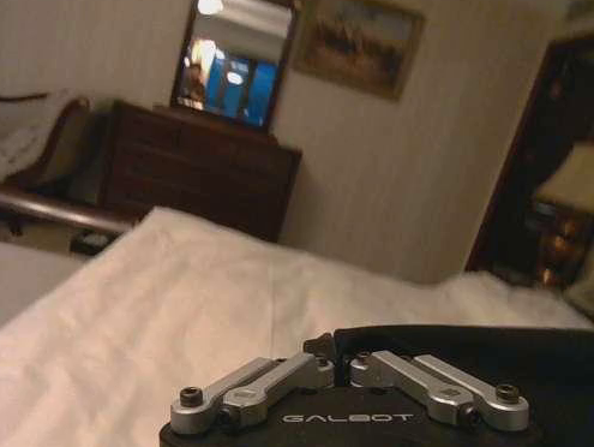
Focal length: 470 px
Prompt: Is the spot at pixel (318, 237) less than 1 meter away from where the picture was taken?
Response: No.

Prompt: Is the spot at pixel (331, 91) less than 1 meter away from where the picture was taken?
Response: No.

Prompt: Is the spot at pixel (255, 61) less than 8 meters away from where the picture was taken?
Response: Yes.

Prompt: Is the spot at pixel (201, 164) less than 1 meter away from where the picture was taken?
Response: No.

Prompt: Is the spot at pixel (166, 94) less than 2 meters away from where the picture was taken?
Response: No.

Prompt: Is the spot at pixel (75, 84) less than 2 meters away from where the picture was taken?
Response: No.

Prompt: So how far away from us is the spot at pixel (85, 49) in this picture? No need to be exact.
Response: About 3.1 meters.

